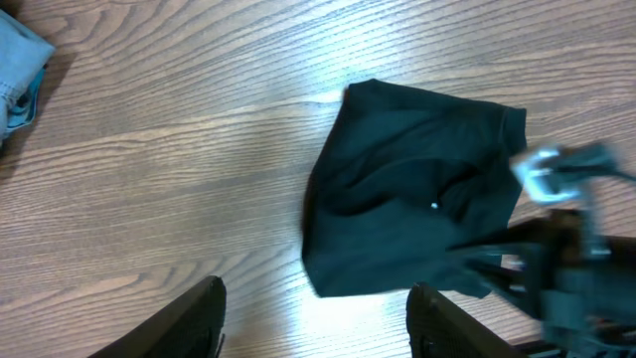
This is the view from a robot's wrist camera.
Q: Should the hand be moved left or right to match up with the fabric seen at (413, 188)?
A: Right.
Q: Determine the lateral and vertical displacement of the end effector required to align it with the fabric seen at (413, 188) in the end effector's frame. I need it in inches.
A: Right by 4.3in, then down by 4.0in.
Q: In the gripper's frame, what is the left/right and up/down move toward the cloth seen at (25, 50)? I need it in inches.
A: Left by 9.9in, then up by 2.0in.
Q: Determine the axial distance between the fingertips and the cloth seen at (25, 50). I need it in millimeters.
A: 224mm.
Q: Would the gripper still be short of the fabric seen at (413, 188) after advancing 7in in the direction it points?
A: Yes.
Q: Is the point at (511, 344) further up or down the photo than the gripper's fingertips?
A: Down.
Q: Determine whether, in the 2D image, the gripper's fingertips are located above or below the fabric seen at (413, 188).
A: Below.
